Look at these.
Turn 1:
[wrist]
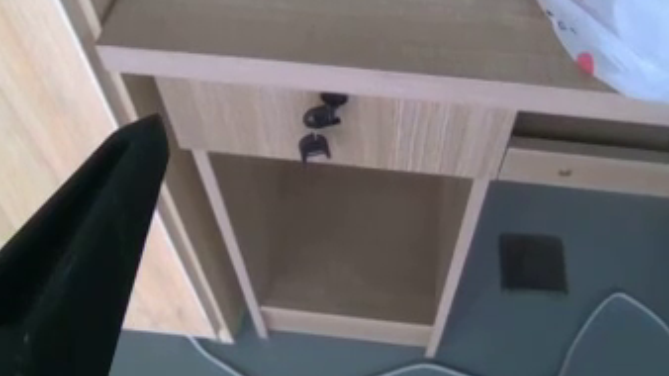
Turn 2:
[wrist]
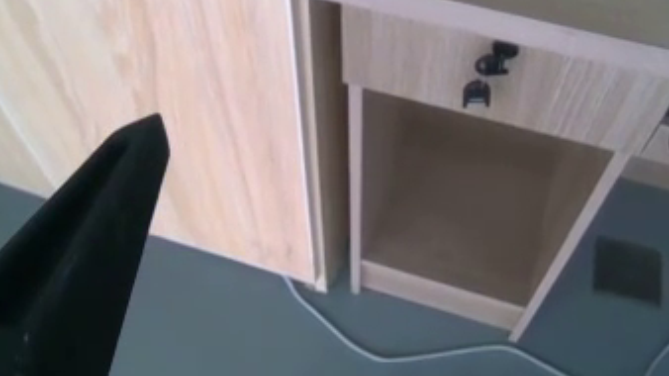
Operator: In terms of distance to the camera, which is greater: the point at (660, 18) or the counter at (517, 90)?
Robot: The counter at (517, 90).
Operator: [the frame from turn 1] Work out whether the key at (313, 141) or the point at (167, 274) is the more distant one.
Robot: The point at (167, 274).
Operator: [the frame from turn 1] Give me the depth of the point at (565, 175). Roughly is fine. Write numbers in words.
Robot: Five hundred seventy-six millimetres.
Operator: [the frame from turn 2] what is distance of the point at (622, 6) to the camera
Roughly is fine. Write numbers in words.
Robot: Five hundred three millimetres.
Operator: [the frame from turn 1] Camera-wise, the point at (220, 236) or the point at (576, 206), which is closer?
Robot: The point at (220, 236).
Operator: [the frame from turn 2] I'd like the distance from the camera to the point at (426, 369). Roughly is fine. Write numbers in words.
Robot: One thousand thirty-two millimetres.
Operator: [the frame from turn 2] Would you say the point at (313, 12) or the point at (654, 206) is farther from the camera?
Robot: The point at (654, 206).
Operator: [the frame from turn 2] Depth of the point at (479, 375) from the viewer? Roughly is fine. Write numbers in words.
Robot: One thousand twenty-nine millimetres.
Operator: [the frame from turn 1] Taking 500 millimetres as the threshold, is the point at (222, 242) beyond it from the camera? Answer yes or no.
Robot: Yes.
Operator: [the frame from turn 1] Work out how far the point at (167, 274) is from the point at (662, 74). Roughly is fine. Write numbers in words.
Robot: Five hundred ninety-eight millimetres.
